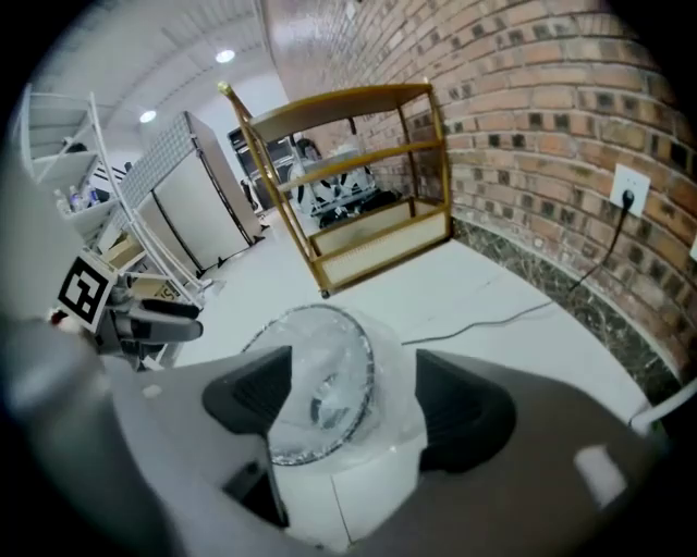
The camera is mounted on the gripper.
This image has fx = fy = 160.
Tell me how far into the scene the surface at <469, 310> sits, measured from the camera.
43.7 centimetres from the camera.
Can you tell how far the surface at <232, 194> is from the camera?
Its depth is about 163.2 centimetres.
Distance of the surface at <240, 250> from the lens?
Looks like 177.5 centimetres.
